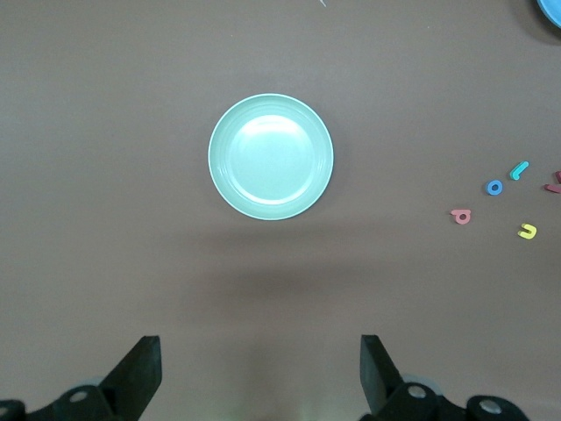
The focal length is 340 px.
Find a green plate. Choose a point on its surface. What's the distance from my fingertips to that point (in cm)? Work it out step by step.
Where the fingertips would meet: pixel (261, 342), depth ≈ 16.4 cm
Green plate: pixel (269, 148), depth ≈ 55.1 cm
Forward = object depth − fingertip depth = 55.1 − 16.4 = 38.7 cm
Right of the fingertips ≈ -1.2 cm
Down from the fingertips ≈ -16.9 cm
Straight-line distance = √(forward² + right² + down²) = √(38.7² + (-1.2)² + (-16.9)²) = 42.2 cm
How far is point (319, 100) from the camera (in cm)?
54.1
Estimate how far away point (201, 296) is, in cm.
60.5
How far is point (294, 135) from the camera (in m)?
0.55
